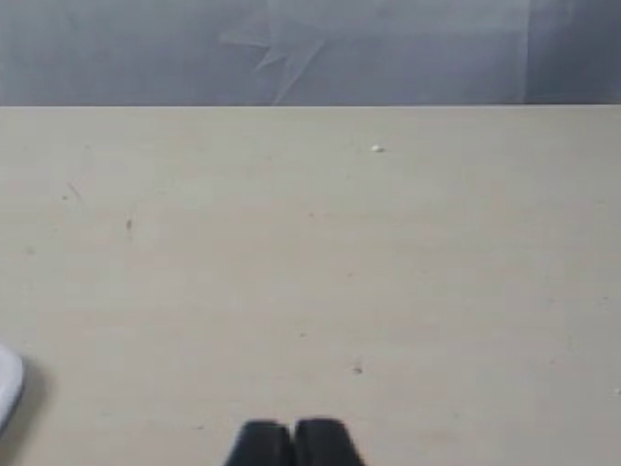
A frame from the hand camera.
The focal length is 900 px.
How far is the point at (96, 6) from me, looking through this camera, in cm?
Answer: 76cm
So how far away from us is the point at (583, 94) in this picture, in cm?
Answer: 82cm
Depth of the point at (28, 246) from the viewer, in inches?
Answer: 20in
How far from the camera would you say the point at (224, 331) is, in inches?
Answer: 18in
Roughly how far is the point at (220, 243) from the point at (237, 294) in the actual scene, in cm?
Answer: 5cm
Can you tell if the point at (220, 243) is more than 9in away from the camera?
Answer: yes
